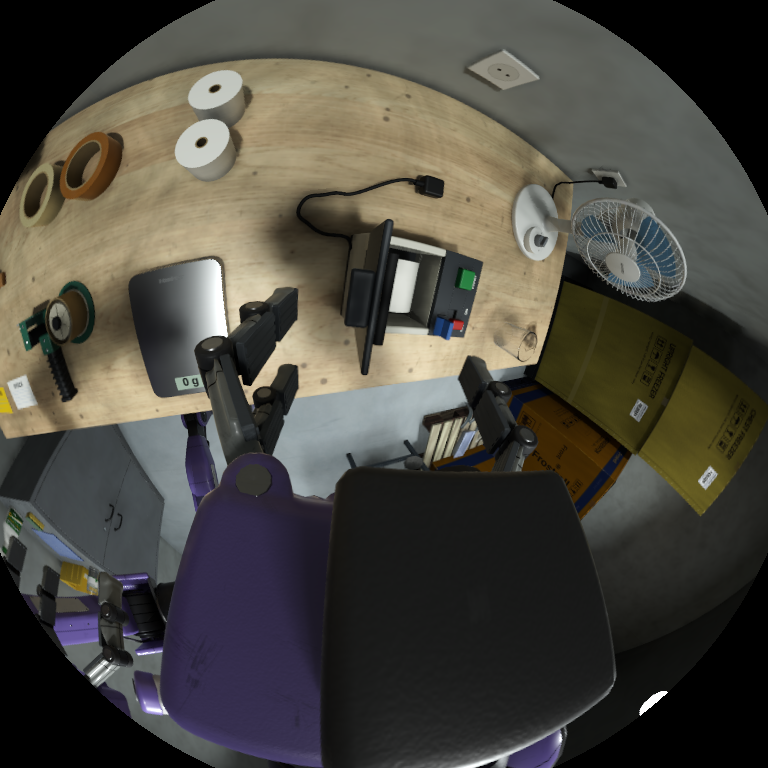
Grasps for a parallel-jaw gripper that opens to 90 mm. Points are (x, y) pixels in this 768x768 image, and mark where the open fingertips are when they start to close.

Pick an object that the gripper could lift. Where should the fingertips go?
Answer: [[179, 171], [235, 131]]

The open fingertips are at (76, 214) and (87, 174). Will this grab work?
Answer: Yes

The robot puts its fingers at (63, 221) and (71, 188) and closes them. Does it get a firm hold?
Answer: No

